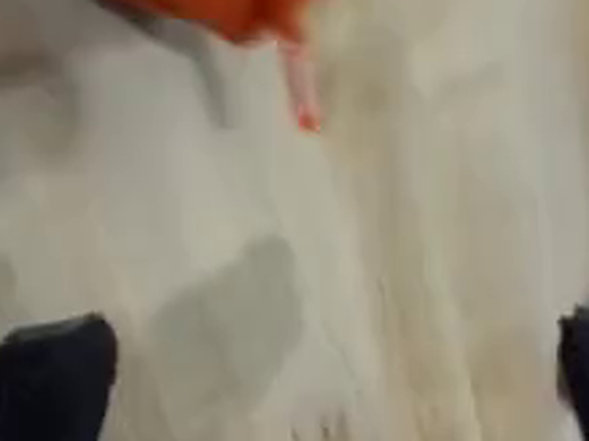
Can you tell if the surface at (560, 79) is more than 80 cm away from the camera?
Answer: No.
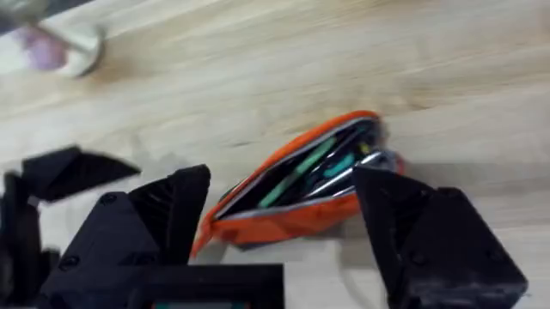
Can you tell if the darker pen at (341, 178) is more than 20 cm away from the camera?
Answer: Yes.
